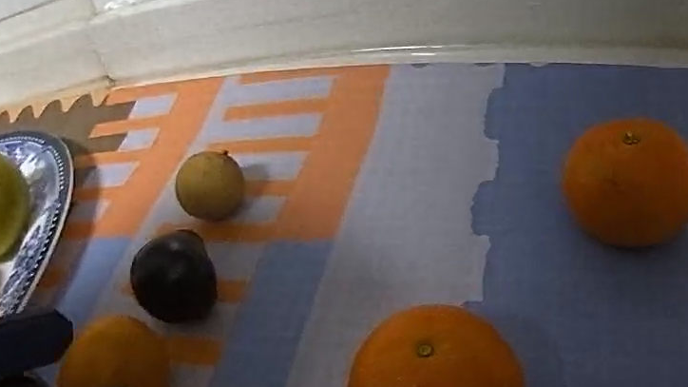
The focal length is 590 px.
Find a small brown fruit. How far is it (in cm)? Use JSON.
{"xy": [210, 181], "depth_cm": 19.8}
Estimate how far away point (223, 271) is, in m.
0.191
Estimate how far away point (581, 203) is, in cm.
16.8
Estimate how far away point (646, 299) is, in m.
0.160
